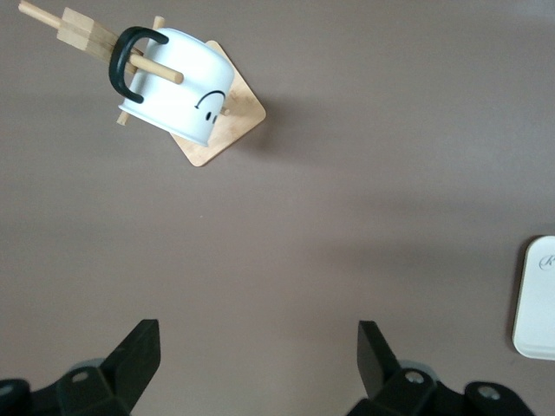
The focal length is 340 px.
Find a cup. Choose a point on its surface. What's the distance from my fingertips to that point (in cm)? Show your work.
Where the fingertips would meet: at (259, 338), depth: about 16.4 cm
Cup: at (186, 108), depth: about 31.4 cm
Forward = object depth - fingertip depth = 31.4 - 16.4 = 15.0 cm
Right of the fingertips: about -7.8 cm
Down from the fingertips: about -15.9 cm
Distance = sqrt(forward^2 + right^2 + down^2) = sqrt(15.0^2 + (-7.8)^2 + (-15.9)^2) = 23.2 cm
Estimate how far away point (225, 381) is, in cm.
66.0
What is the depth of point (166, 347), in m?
0.661
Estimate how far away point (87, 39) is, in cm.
25.9
